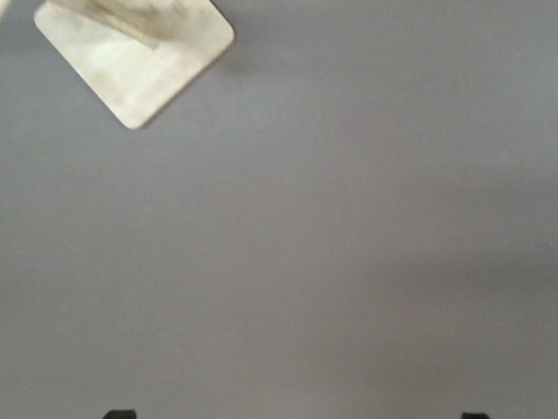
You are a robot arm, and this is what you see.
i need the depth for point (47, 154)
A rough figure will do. Somewhere near 65 cm.
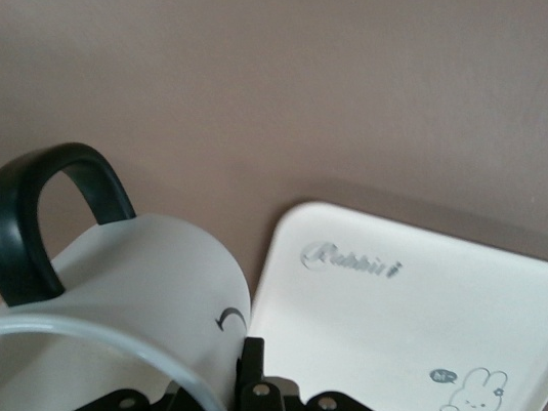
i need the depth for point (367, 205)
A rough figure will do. Somewhere near 33 cm.
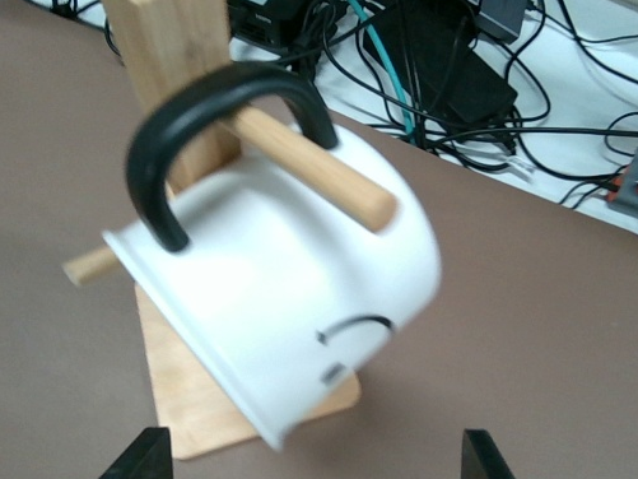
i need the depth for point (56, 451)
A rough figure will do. Somewhere near 38 cm.
